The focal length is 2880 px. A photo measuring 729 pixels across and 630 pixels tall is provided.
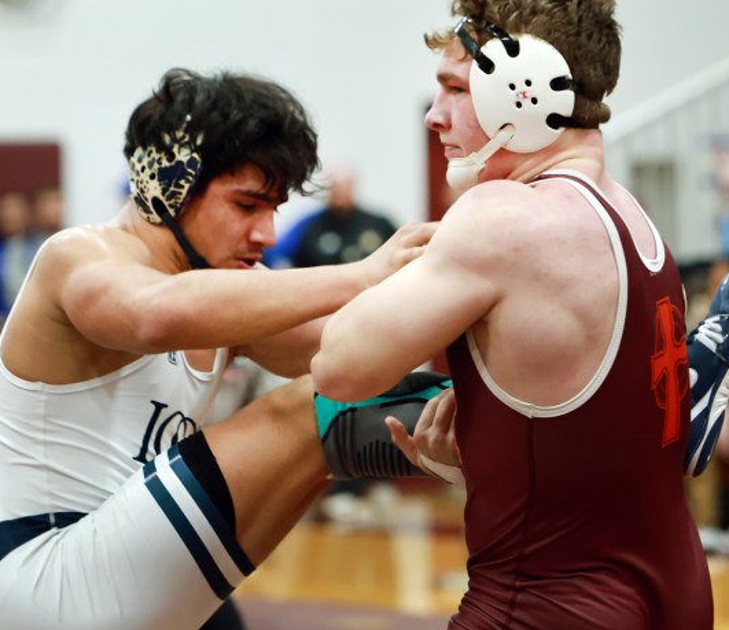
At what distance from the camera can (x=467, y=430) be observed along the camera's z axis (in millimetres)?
4734

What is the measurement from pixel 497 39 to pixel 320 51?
52.3 ft

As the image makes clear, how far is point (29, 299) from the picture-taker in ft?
19.2

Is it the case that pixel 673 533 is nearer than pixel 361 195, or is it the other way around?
pixel 673 533

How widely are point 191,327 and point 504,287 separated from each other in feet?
3.18

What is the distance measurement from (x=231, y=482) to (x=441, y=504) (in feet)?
43.9

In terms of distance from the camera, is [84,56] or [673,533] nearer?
[673,533]

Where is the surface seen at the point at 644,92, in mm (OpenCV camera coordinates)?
(2094, -1663, 21553)

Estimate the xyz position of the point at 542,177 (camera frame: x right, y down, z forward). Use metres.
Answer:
(0.29, -0.23, 4.74)

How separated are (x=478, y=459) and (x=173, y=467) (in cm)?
106

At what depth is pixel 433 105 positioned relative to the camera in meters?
5.04

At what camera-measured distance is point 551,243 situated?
4465mm

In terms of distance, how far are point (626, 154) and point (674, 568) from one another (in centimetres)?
1324

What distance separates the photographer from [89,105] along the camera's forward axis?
65.6ft

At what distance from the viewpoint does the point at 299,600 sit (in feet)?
41.7

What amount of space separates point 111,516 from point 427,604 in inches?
268

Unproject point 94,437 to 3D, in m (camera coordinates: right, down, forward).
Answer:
(-0.56, 0.25, 5.92)

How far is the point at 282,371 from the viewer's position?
21.4 feet

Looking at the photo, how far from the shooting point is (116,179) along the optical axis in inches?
787

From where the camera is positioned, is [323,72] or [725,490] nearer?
[725,490]

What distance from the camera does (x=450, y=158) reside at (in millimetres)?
5028

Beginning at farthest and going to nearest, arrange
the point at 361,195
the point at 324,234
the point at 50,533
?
the point at 361,195
the point at 324,234
the point at 50,533

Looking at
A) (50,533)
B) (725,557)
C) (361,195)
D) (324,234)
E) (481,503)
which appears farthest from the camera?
(361,195)
